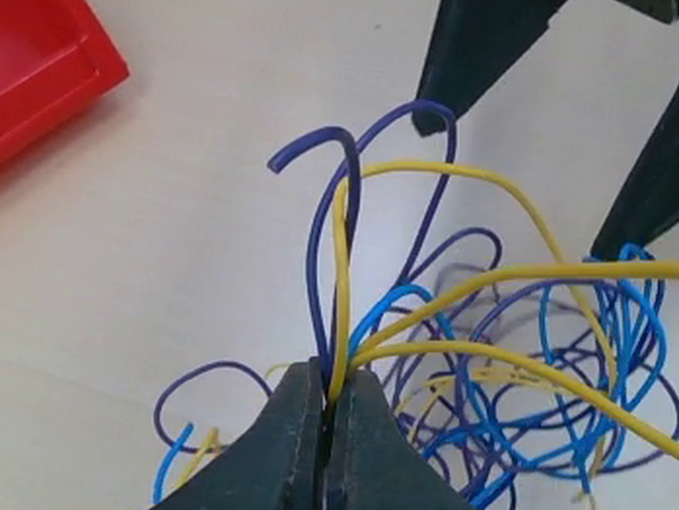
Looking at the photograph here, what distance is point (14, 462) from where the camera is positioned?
0.348 meters

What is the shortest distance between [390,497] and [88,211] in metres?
0.353

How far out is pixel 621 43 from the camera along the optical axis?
0.447 m

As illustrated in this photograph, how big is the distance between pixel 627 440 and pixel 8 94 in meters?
0.341

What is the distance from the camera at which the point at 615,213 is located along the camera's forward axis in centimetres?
19.8

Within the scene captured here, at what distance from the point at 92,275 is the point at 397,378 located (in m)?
0.162

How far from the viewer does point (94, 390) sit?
36.2cm

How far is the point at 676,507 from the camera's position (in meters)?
0.336

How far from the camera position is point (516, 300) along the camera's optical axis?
37.8 centimetres

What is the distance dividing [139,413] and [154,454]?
2.1 cm

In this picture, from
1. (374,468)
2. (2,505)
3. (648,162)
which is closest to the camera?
(374,468)

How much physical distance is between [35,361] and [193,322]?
3.03 inches

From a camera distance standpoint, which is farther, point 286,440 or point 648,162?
point 648,162

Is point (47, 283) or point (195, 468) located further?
point (47, 283)

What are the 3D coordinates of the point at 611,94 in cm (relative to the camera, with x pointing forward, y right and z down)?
(43.2, 15.5, -9.1)

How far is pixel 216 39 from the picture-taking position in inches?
17.69

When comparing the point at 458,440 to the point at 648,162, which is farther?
the point at 458,440

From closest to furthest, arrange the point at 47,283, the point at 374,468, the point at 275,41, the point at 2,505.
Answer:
the point at 374,468, the point at 2,505, the point at 47,283, the point at 275,41

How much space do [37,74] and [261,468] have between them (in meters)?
0.344

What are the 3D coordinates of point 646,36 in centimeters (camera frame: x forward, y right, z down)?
(45.0, 18.2, -12.9)

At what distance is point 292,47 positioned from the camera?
44.7cm

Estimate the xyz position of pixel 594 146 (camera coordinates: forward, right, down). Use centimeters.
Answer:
(41.8, 14.0, -5.9)

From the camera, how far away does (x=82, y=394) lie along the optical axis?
36.2 centimetres
